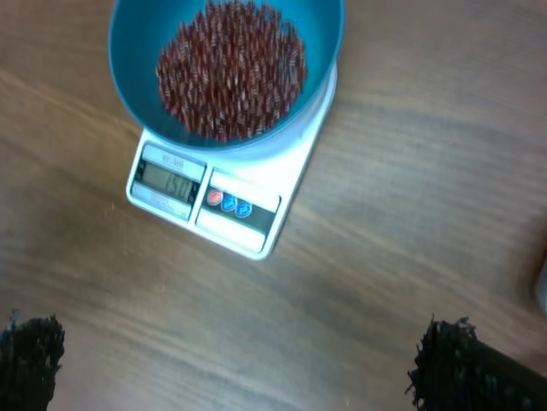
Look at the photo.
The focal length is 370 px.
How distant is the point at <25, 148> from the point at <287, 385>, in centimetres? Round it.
37
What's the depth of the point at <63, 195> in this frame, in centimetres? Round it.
38
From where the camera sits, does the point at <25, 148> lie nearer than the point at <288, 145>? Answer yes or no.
no
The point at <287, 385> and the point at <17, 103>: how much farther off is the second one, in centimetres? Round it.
6
